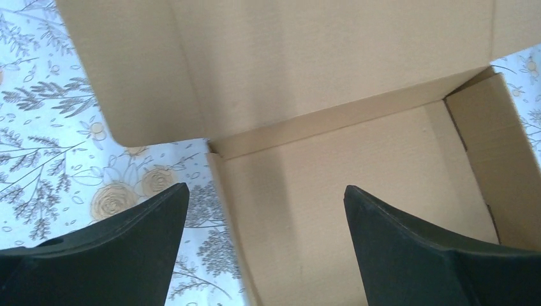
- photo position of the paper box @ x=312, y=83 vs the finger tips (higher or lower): higher
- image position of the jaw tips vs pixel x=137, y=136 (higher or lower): lower
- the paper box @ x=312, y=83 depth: 8 in
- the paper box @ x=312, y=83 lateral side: right
